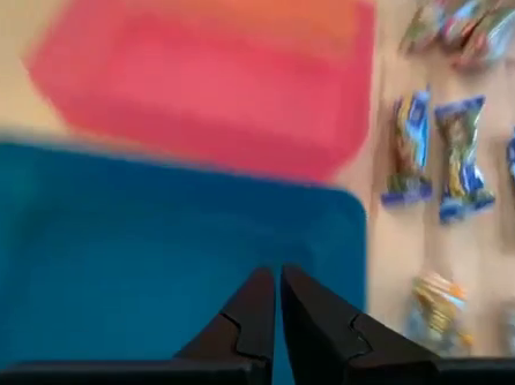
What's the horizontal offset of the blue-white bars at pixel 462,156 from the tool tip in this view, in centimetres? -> Right by 18.8 centimetres
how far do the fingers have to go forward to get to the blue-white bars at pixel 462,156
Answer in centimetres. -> About 23.3 centimetres
